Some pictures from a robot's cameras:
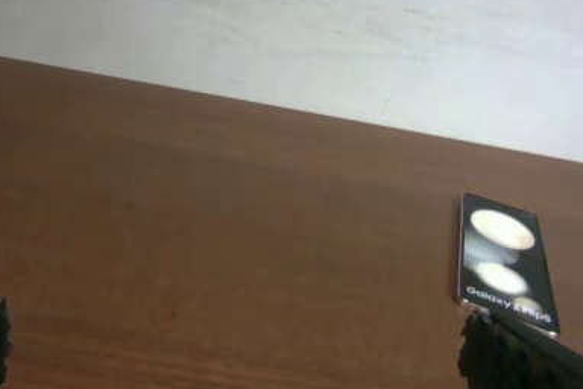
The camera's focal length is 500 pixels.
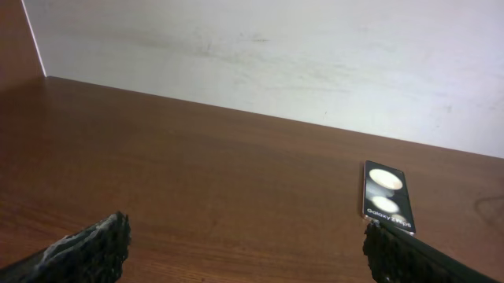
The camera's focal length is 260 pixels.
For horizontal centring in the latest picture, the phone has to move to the left.
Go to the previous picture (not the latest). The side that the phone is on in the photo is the right.
